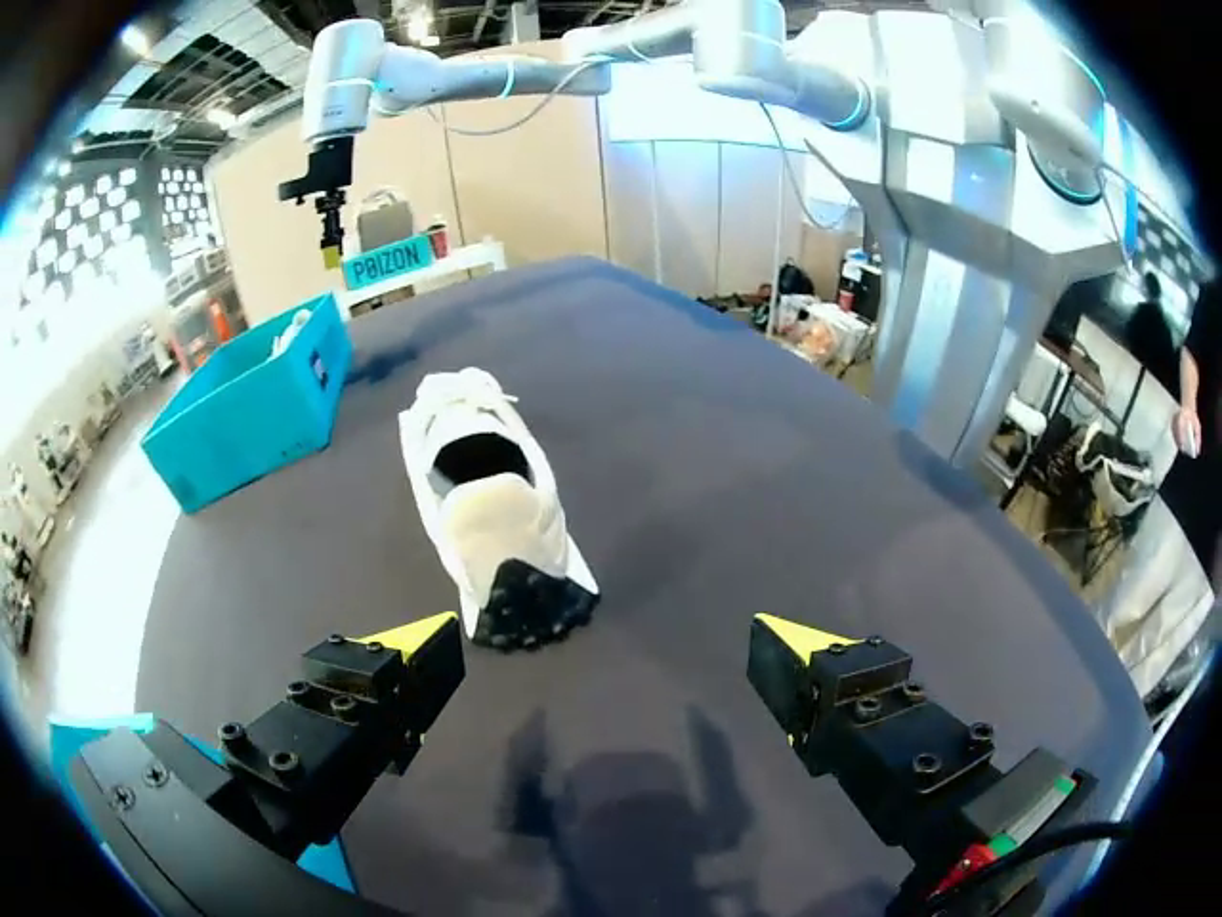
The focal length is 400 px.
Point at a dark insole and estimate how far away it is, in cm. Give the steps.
Location: (478, 457)
Edges: (436, 460), (524, 457)
Size in the image = √((524 − 436)² + (460 − 457)²) = 88 px
Real size ≈ 5.8 cm
Depth = focal length × real size / size in the image = 400 × 5.8 / 88 = 26.4 cm
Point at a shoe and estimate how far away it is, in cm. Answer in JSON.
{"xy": [482, 543], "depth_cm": 19.0}
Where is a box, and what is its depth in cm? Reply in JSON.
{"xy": [270, 402], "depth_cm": 35.5}
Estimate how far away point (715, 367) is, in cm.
50.1
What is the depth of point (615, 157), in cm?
173.8
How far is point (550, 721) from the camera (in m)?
0.20
